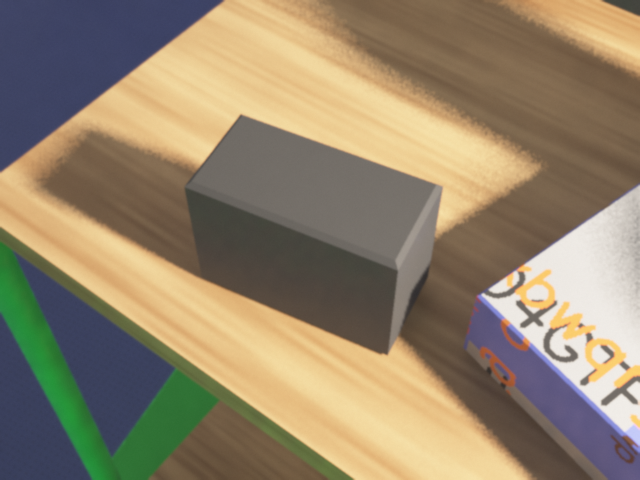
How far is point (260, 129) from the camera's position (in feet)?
0.756

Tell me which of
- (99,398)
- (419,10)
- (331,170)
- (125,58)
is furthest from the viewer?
(125,58)

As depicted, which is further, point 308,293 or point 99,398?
point 99,398

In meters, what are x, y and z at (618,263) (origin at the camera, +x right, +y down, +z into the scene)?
(0.077, 0.006, 0.223)

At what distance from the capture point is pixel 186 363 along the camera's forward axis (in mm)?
240

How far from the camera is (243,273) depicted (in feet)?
0.785

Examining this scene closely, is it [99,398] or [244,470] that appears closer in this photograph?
[244,470]

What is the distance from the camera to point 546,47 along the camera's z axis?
1.034 feet

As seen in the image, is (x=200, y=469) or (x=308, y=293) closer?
(x=308, y=293)

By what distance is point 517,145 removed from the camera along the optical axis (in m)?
0.286

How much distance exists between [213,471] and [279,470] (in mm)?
38

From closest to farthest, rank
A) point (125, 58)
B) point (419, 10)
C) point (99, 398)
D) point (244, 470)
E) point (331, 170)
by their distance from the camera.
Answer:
point (331, 170) → point (419, 10) → point (244, 470) → point (99, 398) → point (125, 58)

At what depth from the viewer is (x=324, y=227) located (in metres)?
0.210

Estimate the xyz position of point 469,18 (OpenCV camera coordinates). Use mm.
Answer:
(56, -83, 325)

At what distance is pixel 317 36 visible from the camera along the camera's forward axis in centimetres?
31.9

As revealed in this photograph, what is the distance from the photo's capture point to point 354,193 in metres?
0.217

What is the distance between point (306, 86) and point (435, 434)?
13.5 cm

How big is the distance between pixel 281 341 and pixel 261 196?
46mm

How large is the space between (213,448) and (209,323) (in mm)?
282

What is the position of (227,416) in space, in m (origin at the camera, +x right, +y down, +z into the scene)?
(-0.055, 0.106, 0.519)

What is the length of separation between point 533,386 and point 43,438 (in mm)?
1348

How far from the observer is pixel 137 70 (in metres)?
0.308

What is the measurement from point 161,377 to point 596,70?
1283mm
